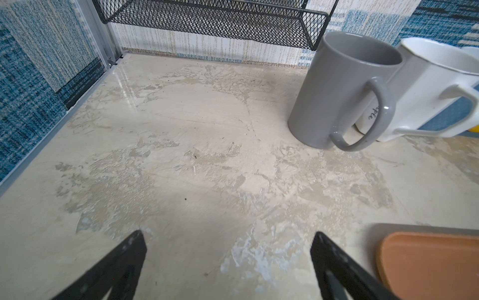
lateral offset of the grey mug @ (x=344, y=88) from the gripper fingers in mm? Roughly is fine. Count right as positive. 120
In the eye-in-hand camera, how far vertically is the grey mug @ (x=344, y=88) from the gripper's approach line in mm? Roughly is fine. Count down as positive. -59
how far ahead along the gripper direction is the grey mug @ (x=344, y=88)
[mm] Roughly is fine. 114
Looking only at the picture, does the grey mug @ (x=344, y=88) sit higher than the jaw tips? yes
